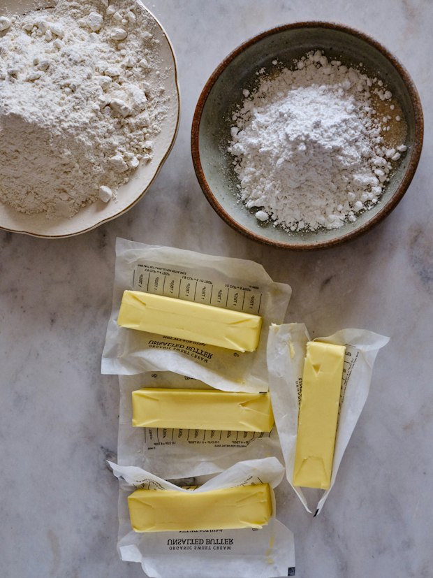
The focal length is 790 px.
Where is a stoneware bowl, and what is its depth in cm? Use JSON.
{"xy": [246, 76], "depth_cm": 65.5}
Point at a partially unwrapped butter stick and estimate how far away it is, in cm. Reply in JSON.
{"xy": [318, 398], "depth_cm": 65.1}
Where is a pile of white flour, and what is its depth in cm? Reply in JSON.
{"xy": [312, 145], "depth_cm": 60.3}
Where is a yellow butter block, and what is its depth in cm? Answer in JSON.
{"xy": [318, 415], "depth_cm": 65.2}
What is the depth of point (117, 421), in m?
0.714
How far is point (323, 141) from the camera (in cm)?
60.2
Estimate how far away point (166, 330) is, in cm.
67.4
